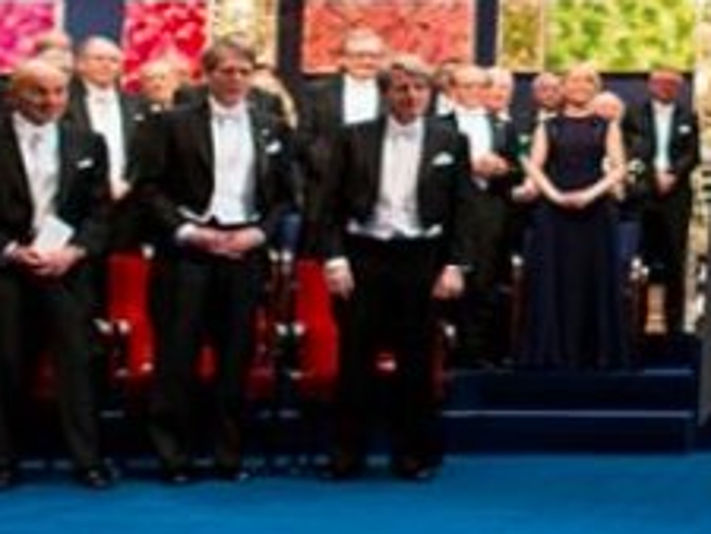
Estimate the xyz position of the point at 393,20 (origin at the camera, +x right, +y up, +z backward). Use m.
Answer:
(0.35, 2.14, -12.35)

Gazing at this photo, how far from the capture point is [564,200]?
667cm

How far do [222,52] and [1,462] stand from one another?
168 cm

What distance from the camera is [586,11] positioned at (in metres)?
11.7

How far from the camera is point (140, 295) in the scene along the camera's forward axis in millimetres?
5995

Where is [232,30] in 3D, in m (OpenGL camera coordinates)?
(-0.94, 1.90, -11.65)

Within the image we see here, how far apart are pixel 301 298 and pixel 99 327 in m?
1.00

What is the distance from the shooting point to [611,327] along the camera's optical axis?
669 cm

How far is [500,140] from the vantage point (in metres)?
7.14

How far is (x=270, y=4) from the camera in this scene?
39.0 ft

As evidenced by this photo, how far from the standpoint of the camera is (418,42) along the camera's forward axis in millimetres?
12282

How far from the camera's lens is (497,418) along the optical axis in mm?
6440

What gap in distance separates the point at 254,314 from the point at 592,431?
1.71m

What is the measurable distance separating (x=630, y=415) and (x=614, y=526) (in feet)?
8.09

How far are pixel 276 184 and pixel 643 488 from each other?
1.94 metres

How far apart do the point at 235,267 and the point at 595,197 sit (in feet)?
6.51

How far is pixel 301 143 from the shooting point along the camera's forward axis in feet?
22.0

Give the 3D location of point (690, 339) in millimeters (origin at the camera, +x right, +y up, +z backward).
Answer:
(1753, -385, -7193)
